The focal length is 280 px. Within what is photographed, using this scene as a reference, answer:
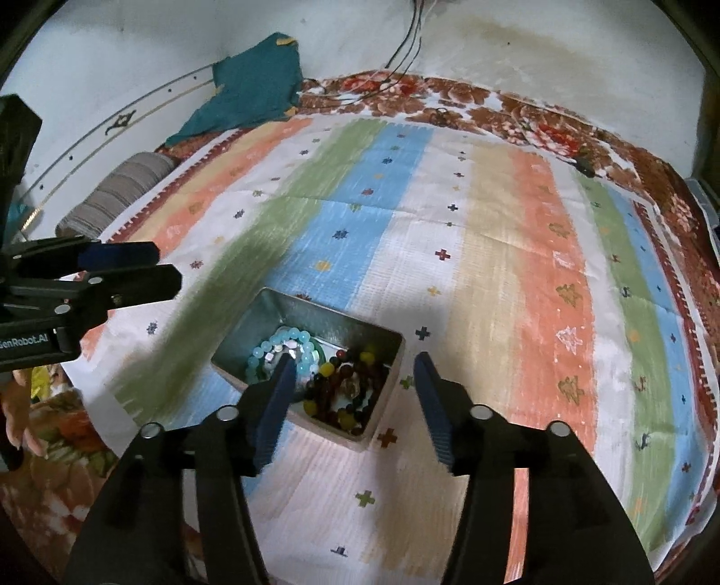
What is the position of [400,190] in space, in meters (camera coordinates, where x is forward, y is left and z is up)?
(0.436, -0.068, 0.173)

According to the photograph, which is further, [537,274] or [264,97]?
[264,97]

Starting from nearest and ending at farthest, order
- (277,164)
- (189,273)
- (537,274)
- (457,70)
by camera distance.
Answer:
(537,274) → (189,273) → (277,164) → (457,70)

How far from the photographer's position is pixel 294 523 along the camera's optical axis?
0.526 feet

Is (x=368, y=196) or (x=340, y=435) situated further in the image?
(x=368, y=196)

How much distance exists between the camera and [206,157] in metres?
0.612

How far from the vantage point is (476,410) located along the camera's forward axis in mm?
79

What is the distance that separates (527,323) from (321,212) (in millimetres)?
328

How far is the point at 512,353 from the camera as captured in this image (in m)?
0.260

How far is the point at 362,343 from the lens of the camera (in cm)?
25.4

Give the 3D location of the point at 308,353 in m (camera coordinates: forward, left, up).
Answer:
(0.270, 0.050, -0.060)

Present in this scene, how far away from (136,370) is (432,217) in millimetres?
460

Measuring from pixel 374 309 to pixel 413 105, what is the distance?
2.361 ft

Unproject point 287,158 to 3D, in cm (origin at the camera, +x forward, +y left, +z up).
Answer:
(53.3, 15.5, 29.1)

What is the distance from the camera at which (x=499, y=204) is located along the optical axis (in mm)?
404

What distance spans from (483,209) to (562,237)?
0.478 feet

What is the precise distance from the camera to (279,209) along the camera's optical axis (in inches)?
16.63

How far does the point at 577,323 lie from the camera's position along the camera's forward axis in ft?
0.890

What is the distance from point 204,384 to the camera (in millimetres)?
250

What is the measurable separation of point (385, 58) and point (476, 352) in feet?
3.351

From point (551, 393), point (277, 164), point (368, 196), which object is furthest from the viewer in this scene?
point (277, 164)

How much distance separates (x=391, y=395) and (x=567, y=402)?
0.196 meters
